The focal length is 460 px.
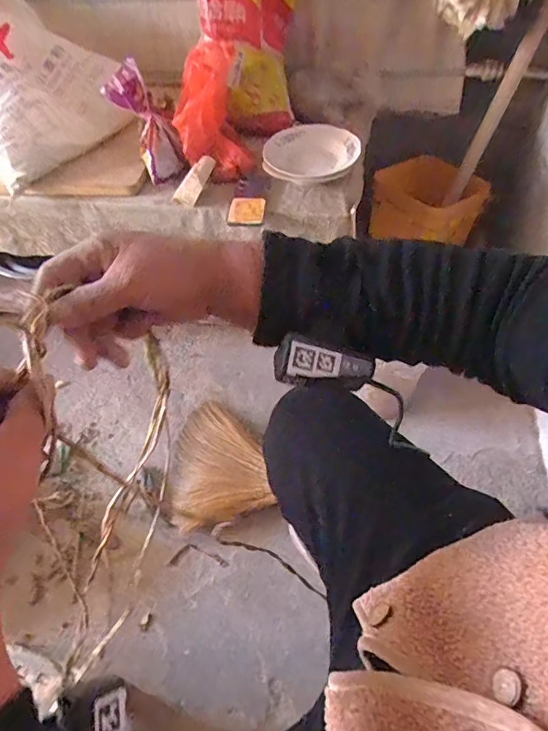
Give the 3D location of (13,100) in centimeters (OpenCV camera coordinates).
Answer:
(-61.3, -62.4, 109.2)

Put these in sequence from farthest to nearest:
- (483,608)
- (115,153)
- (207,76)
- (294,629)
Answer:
(115,153) > (207,76) > (294,629) > (483,608)

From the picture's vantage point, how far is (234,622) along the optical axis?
2.905 ft

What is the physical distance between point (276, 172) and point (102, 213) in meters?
0.425

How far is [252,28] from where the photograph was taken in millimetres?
1244

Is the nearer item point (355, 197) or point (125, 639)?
point (125, 639)

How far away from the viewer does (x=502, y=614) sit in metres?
0.247

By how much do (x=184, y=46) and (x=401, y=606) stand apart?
162.0 centimetres

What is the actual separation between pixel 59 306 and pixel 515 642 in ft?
1.071

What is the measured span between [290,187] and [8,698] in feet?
3.350

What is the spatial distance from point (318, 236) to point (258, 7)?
0.761 metres

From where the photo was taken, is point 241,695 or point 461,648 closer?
point 461,648

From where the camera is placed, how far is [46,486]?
110.4 cm

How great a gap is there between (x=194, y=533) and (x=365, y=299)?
81.7cm

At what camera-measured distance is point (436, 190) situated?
54.37 inches

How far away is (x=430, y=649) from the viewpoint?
0.870ft

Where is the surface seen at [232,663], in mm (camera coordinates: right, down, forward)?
(-76, 546, 849)

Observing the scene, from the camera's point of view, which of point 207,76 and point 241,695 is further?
point 207,76

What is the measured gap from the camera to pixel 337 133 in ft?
3.563

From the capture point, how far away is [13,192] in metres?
1.117

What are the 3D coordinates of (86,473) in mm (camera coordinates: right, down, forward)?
(-459, 264, 1135)

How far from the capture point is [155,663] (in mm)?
863

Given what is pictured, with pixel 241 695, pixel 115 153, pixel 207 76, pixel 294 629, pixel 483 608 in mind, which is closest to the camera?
pixel 483 608
